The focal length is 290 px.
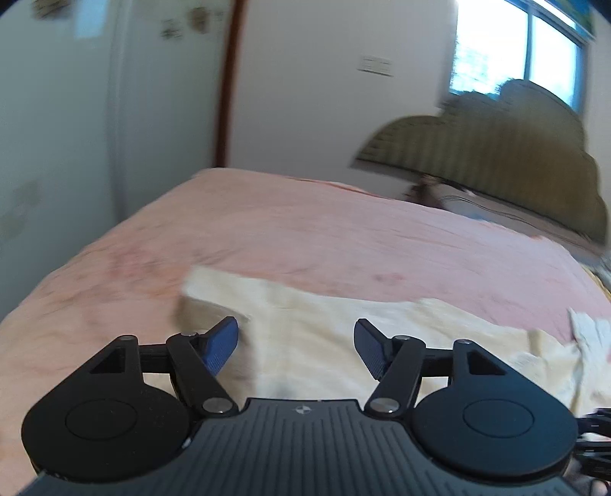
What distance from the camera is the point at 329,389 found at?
0.25 meters

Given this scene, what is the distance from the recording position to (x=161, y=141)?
3.299ft

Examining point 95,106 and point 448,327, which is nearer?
point 448,327

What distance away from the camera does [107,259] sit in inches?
13.69

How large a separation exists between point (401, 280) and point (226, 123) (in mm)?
1457

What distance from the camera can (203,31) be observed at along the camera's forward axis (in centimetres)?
99.6

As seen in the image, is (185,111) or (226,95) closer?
(185,111)

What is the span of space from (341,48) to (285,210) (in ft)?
4.04

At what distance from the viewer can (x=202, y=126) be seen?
131.1cm

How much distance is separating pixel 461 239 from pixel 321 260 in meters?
0.41

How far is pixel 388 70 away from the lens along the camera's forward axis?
1.25 metres

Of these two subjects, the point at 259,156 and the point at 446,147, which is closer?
the point at 446,147

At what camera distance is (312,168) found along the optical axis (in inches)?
62.26

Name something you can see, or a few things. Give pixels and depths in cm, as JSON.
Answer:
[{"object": "pink bedspread", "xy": [306, 237], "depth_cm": 50.9}, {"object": "olive padded headboard", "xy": [497, 153], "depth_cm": 127.5}]

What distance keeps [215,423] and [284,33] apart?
1733mm

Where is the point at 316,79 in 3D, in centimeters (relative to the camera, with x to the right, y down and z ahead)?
(8.6, -95.4, 134.5)

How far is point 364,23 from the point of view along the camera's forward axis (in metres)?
1.14

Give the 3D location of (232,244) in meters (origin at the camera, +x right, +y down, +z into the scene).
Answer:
(-0.110, -0.017, 0.453)
